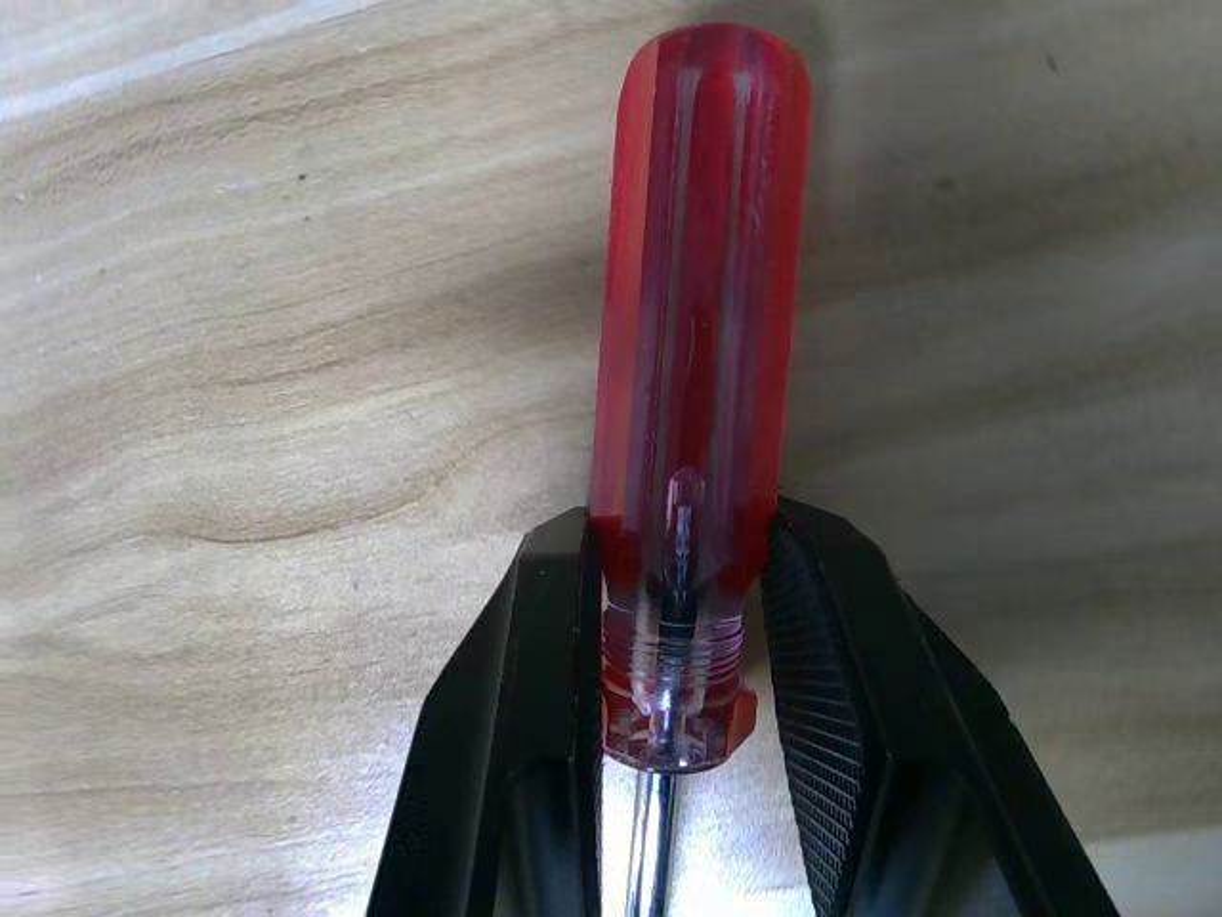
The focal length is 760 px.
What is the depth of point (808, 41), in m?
0.103
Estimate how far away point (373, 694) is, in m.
0.119
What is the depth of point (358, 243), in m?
0.115
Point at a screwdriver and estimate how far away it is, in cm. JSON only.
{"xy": [715, 100], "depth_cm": 8.0}
